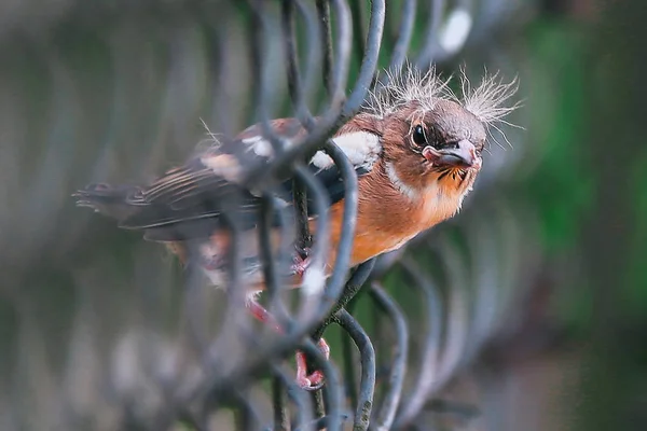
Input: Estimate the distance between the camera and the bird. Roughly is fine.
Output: ~37 cm
